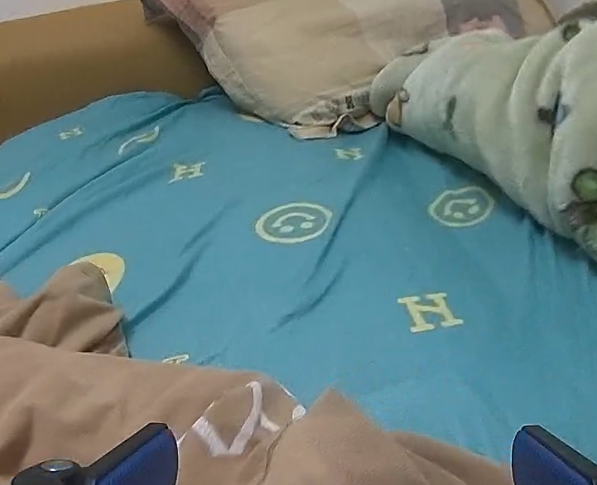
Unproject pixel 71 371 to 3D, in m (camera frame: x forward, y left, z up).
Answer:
(0.279, 0.110, -0.060)

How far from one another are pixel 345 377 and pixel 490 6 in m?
0.856

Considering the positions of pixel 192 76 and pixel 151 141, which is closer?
pixel 151 141

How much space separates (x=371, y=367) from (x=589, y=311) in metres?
0.194

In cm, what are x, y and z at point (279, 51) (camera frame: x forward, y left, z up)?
(86.4, 3.0, 27.6)

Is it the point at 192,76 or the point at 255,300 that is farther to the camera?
the point at 192,76

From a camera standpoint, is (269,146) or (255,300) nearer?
(255,300)

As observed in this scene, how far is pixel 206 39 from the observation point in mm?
899

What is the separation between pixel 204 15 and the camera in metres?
0.899

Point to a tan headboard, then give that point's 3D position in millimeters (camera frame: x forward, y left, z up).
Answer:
(67, 64), at (969, 395, 305)

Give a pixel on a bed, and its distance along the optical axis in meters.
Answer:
[341, 247], 0.529 meters

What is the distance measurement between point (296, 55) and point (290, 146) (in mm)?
176

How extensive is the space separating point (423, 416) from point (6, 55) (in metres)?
0.952

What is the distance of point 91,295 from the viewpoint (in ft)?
1.402

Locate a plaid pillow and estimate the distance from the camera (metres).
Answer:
(349, 14), 0.919 metres

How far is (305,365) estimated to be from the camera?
1.278ft

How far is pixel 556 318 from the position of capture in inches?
17.51

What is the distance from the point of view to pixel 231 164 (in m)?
0.727

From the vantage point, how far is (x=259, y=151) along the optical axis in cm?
76.7

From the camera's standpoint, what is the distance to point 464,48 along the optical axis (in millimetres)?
687
